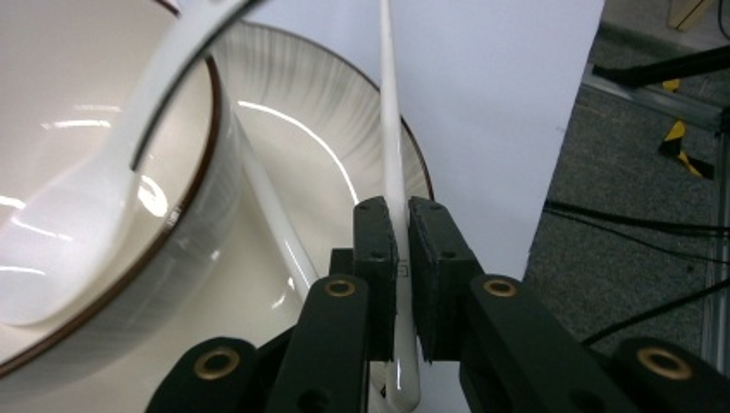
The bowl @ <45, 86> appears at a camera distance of 11.6 centimetres.
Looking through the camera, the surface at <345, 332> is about 5.9 centimetres away.
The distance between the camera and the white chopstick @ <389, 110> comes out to 13.7 centimetres.
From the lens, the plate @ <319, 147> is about 15.5 centimetres away.
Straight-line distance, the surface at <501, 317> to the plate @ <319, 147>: 11.1 centimetres.
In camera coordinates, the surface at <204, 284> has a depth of 13.4 centimetres.
